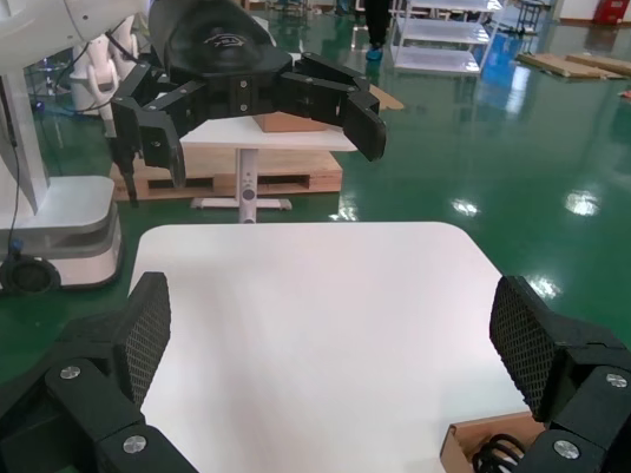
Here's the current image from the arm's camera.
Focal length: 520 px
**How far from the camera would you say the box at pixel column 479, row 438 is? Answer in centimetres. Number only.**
50

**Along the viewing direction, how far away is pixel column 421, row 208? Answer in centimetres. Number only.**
249

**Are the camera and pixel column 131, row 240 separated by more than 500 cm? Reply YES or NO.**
NO.

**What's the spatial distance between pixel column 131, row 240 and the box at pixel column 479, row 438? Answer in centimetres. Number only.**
183

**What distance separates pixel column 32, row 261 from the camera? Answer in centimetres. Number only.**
155

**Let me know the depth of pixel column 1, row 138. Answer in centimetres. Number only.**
136

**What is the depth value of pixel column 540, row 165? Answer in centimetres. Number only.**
292

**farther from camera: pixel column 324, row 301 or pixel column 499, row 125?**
pixel column 499, row 125

